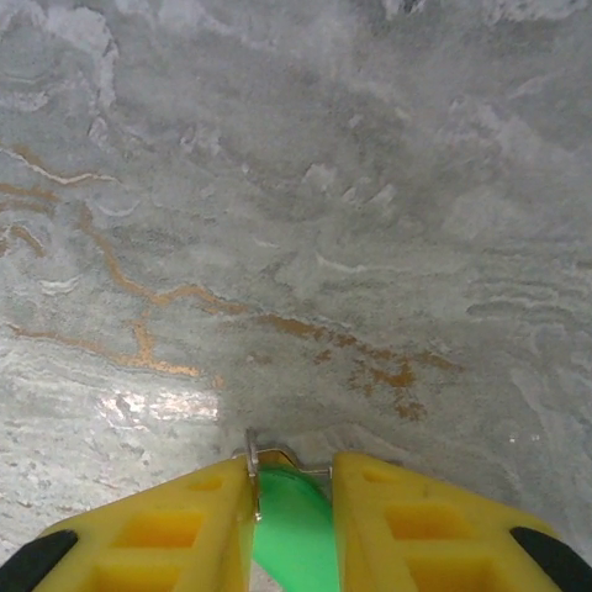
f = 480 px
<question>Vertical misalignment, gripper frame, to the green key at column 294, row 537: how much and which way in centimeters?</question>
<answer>down by 1.5 cm</answer>
